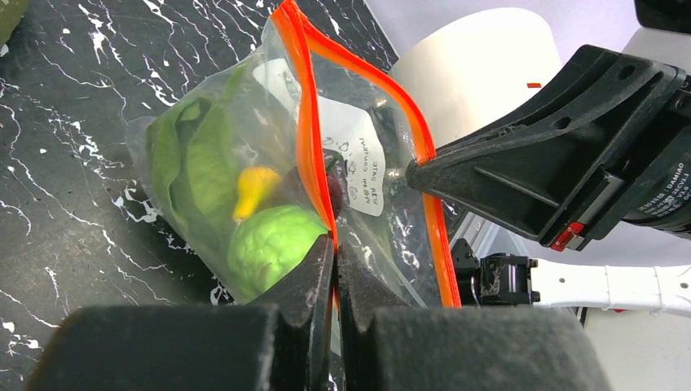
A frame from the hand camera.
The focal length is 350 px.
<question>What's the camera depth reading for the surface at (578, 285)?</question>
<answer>The camera sees the surface at (578, 285) at a depth of 45.7cm.</answer>
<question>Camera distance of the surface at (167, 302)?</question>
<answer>Seen from the camera, the surface at (167, 302) lies at a depth of 34.3cm.</answer>
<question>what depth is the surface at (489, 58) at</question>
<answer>The camera's distance to the surface at (489, 58) comes out to 42.6cm.</answer>
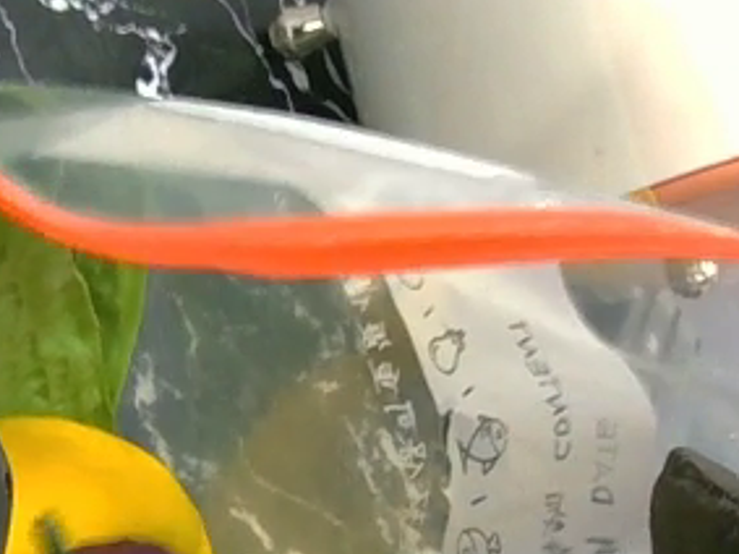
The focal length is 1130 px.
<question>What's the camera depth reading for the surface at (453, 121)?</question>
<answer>The camera sees the surface at (453, 121) at a depth of 44.8cm.</answer>
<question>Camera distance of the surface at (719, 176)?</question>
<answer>Seen from the camera, the surface at (719, 176) lies at a depth of 38.5cm.</answer>
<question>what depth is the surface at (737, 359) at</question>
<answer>The camera's distance to the surface at (737, 359) comes out to 14.4cm.</answer>
